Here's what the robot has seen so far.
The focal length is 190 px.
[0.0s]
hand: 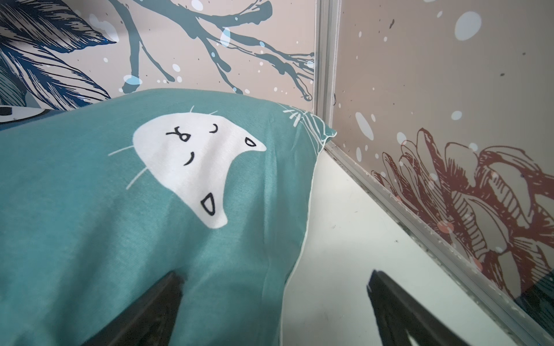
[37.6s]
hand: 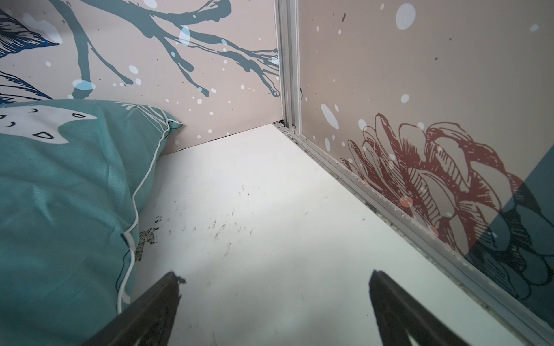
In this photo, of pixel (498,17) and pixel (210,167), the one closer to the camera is pixel (498,17).
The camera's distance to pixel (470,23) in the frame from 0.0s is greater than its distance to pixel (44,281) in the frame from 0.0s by 12.3 centimetres.
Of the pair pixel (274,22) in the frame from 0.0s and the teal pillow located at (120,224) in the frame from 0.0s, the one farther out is pixel (274,22) in the frame from 0.0s.
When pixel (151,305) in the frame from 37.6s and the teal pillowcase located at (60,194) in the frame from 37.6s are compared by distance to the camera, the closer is pixel (151,305) in the frame from 37.6s.
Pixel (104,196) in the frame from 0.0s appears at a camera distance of 9.3 centimetres.
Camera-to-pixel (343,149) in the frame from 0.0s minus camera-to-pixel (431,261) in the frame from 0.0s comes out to 26.8 centimetres.
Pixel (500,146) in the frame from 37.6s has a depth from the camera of 18.1 centimetres.
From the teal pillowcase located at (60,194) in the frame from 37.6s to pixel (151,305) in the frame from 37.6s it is 13.9 centimetres.
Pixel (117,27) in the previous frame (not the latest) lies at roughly 34.4 centimetres from the camera.
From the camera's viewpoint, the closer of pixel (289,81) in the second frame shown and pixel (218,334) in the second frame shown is pixel (218,334) in the second frame shown.
